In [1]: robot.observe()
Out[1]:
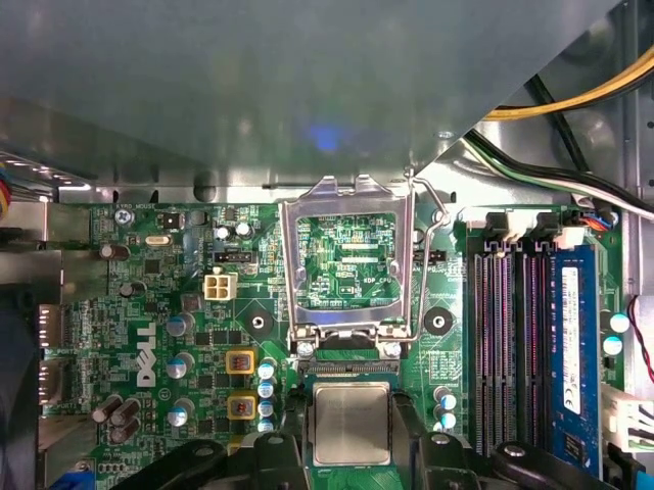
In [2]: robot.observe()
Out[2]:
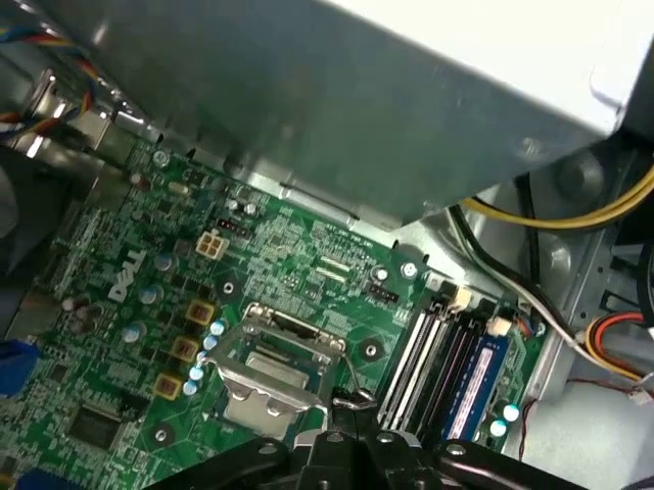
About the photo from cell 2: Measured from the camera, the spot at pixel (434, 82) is 6.8 cm away.
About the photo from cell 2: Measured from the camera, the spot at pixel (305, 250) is 19.9 cm away.
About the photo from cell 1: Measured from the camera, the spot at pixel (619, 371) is 17.2 cm away.
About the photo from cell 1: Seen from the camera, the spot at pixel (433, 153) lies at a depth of 12.5 cm.
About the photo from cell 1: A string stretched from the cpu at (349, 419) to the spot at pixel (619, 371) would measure 11.9 cm.
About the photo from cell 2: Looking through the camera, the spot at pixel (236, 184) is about 19.8 cm away.
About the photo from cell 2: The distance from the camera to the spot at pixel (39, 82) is 15.2 cm.
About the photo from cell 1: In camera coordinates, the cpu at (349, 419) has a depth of 15.6 cm.
